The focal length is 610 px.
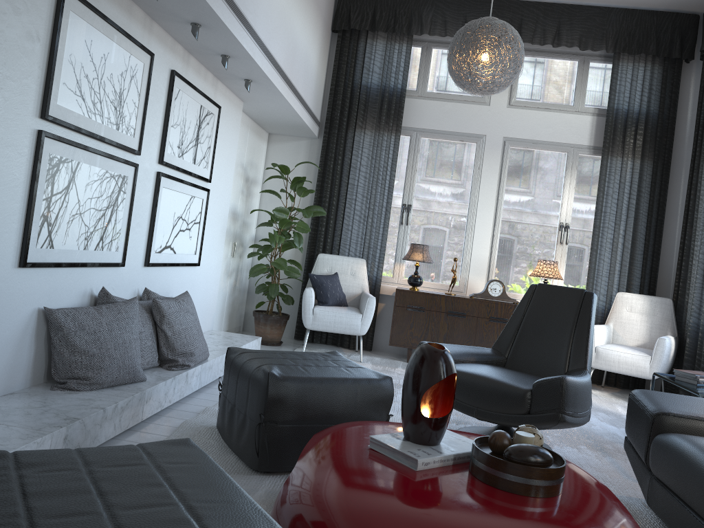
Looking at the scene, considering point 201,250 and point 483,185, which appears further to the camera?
point 483,185

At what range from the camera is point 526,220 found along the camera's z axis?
552 centimetres

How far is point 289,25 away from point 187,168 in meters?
1.28

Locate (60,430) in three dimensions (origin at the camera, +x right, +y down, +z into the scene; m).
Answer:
(-0.96, 0.63, 2.00)

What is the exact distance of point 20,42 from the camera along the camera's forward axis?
7.03 ft

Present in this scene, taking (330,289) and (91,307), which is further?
(330,289)

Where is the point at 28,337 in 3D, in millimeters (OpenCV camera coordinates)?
(-1270, 386, 2392)

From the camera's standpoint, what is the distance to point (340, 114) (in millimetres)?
5620

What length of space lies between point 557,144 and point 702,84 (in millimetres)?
1227

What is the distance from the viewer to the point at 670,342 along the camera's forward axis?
15.0 feet

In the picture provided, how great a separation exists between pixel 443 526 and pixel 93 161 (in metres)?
2.12

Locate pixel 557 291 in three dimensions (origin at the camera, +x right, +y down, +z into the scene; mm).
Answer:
(1124, 282, 3336)

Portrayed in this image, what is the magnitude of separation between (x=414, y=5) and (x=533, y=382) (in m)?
3.91

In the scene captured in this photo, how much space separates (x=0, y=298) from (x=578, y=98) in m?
4.90

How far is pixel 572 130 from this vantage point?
18.0ft

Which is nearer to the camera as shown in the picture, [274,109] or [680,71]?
[274,109]

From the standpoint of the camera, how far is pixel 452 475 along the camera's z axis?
1579 mm

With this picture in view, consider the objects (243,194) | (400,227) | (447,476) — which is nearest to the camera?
(447,476)

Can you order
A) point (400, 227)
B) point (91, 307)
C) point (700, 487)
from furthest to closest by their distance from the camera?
point (400, 227), point (91, 307), point (700, 487)

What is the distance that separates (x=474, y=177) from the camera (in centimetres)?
556

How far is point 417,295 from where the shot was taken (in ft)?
16.7

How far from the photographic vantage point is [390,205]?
5.51 m

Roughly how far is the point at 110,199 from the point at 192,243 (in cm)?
111
